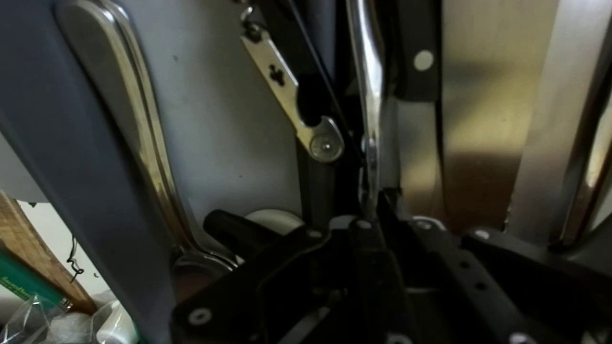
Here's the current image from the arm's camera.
Between the spot at 55,323 and the spot at 163,208, the one more in the foreground is the spot at 163,208.
The spot at 17,25 is at a depth of thirteen centimetres.
The range from the camera to the spot at 126,91 is fifteen centimetres.
The distance from the spot at 17,25 to the spot at 241,104 is eight centimetres.
Going straight from the spot at 126,91 to the spot at 55,323 covers twenty-two centimetres.
The estimated depth of the spot at 241,104 from the camera is sixteen centimetres.
The distance from the camera to the spot at 488,59 is thirteen centimetres.
